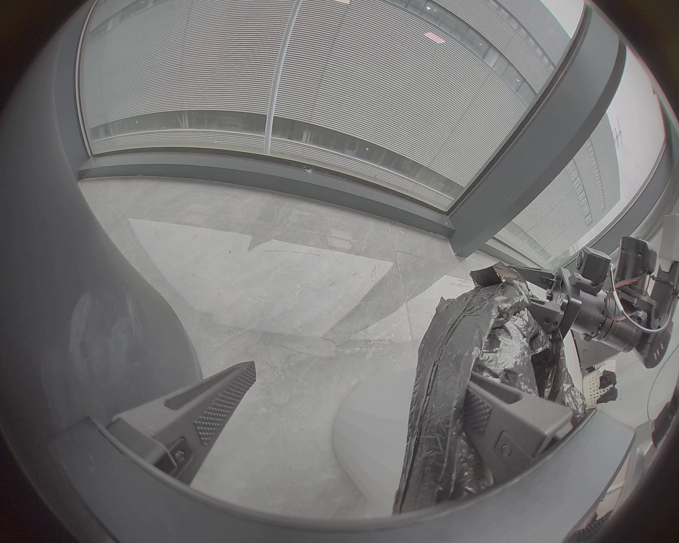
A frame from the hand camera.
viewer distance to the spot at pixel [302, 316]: 0.298 m
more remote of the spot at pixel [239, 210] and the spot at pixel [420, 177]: The spot at pixel [420, 177]
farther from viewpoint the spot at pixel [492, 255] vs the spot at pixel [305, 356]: The spot at pixel [492, 255]
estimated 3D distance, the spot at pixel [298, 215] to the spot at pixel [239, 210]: 0.134 m
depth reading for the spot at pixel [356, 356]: 0.293 m
